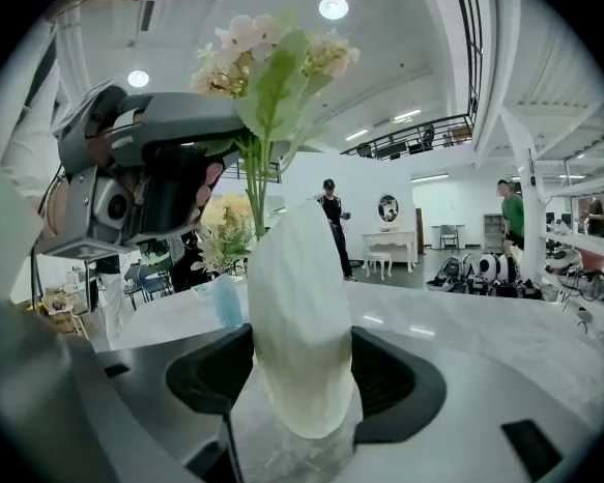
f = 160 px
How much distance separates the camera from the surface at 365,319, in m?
0.289 meters.
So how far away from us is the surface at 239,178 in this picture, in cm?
456.4 centimeters.
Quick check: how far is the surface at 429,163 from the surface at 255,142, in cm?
514.7 centimeters.
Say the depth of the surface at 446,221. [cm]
366.0 centimeters.
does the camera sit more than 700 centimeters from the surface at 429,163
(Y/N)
N.
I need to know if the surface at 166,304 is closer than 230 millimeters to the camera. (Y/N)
N.
